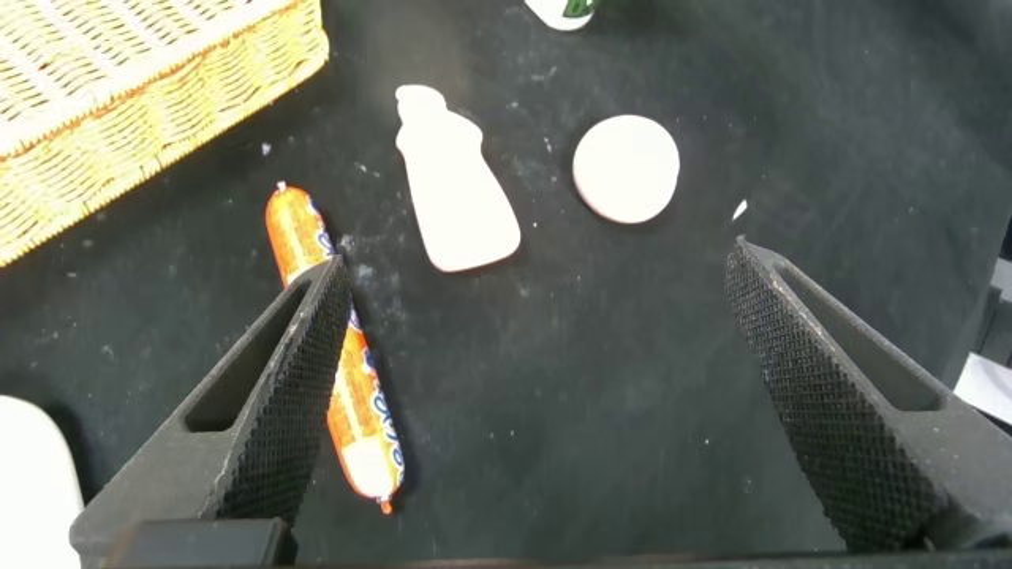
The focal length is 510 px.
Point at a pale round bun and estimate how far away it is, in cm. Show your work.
Pixel: (626, 163)
Endpoints: (626, 116), (626, 223)
Span in pixels = 223 - 116 = 107 px
True span ~ 6.9 cm
Distance = focal length * true span / span in pixels = 510 * 6.9 / 107 = 32.9 cm
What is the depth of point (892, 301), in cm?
37.3
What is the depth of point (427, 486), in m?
0.258
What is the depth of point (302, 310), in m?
0.096
